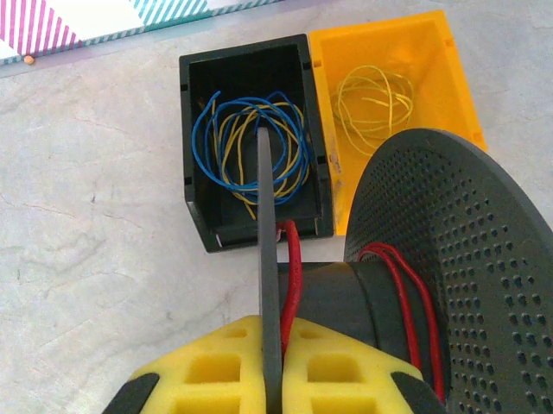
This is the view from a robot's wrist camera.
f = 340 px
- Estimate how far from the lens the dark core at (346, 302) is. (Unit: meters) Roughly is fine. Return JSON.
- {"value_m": 0.13}
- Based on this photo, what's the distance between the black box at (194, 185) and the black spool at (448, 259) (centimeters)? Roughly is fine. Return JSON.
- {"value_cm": 21}
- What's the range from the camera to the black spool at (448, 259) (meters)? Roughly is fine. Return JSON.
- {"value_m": 0.11}
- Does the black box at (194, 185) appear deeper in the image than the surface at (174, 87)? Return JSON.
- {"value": false}
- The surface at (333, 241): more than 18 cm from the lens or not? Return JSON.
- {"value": true}
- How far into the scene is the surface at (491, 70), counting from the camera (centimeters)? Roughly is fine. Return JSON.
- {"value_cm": 36}
